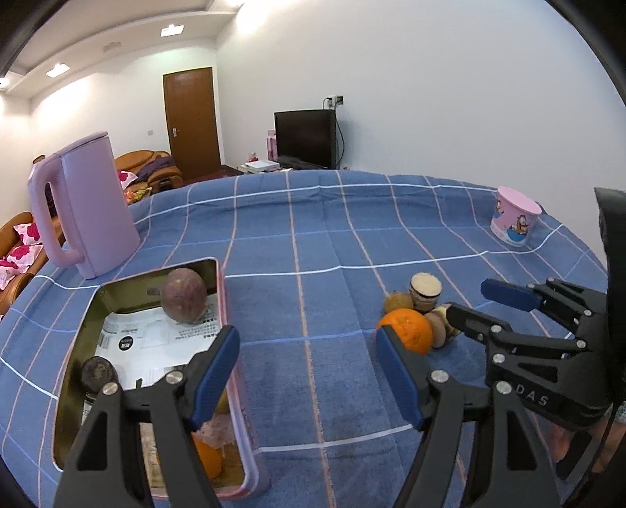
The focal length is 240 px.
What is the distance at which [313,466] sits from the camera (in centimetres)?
11.1

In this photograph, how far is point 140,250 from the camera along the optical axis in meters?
0.330

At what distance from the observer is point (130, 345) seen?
0.594ft

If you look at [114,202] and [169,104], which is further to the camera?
[169,104]

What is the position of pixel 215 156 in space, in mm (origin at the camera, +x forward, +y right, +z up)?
(3836, -1658, 2037)

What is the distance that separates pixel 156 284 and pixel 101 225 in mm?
186

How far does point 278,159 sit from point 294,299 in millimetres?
2107

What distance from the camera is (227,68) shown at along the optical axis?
2597 mm

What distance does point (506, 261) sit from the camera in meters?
0.273

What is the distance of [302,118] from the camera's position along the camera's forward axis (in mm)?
1570

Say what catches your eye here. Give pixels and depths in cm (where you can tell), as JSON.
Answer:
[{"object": "purplish round fruit", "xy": [185, 295], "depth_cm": 18.6}, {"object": "cartoon cup", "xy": [515, 221]}, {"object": "pink kettle", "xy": [84, 207]}]

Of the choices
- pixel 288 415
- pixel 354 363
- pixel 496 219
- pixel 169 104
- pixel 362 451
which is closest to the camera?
pixel 362 451

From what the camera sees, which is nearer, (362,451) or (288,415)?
(362,451)

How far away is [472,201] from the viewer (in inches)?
15.11

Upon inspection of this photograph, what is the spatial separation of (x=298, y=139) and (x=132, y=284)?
1.844 meters

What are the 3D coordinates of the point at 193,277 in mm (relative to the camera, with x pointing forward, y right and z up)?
(197, -100, -9)

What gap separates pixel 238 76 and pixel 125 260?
3.424 meters

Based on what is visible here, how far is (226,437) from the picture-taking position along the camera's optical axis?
0.411ft
